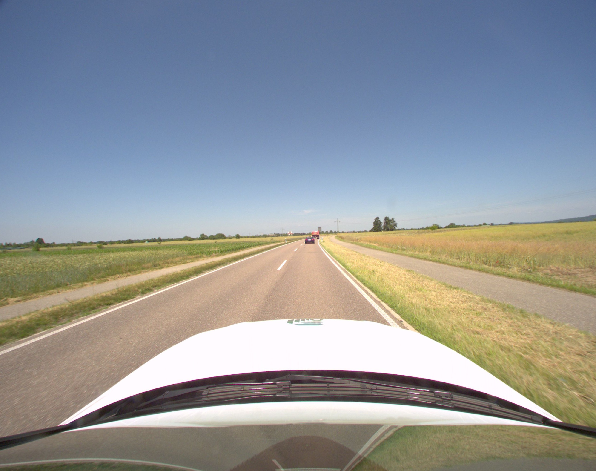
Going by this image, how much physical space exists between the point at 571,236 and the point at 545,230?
10.1 metres

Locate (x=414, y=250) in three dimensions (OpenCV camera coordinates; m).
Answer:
(9.62, 1.39, 19.08)

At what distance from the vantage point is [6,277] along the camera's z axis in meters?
9.30

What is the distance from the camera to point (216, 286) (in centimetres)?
686

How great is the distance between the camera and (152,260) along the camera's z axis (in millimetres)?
16681

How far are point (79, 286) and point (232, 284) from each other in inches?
338

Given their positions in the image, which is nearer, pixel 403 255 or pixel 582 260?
pixel 582 260

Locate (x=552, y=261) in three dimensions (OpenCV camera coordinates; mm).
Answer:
(12169, 1303, 10850)

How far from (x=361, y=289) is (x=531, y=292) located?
193 inches

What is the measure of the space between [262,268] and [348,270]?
3.94 metres

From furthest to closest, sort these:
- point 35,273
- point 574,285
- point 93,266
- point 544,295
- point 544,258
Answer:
1. point 93,266
2. point 544,258
3. point 35,273
4. point 574,285
5. point 544,295

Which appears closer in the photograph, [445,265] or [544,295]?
[544,295]

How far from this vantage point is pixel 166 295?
19.5 ft

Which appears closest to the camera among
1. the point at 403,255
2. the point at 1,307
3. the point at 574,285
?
the point at 574,285

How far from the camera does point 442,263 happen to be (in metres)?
12.7

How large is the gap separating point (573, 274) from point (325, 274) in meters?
9.96

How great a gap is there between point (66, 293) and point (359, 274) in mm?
12009

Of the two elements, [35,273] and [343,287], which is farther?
[35,273]

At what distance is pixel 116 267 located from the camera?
45.7 feet

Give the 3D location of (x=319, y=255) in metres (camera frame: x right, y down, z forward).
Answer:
(1.33, 1.59, 16.99)

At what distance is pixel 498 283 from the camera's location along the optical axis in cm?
764

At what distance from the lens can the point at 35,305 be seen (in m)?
7.59

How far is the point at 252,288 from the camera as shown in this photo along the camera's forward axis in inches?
259
